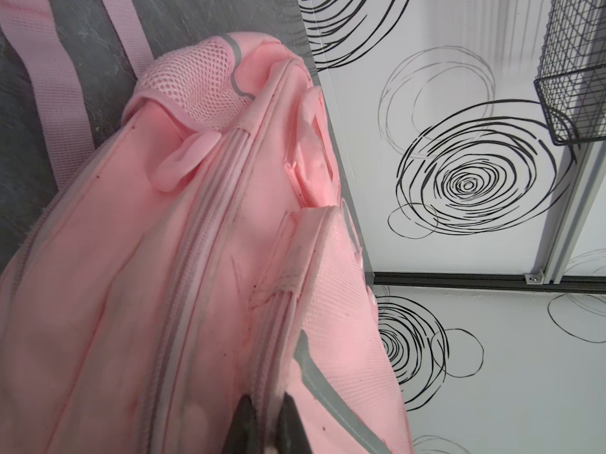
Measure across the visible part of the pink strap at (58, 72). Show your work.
True size ≈ 2.4 cm
Edges: (31, 82), (73, 67)
Apparent size = √((73 − 31)² + (82 − 67)²) = 45 px
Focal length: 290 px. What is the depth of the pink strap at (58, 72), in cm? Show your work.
Depth = focal length × true size / apparent size = 290 × 2.4 / 45 = 15.5 cm
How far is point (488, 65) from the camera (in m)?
0.474
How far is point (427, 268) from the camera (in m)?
0.856
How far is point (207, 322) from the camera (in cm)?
10.0
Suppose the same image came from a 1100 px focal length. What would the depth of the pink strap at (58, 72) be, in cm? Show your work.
Depth = focal length × true size / apparent size = 1100 × 2.4 / 45 = 58.7 cm
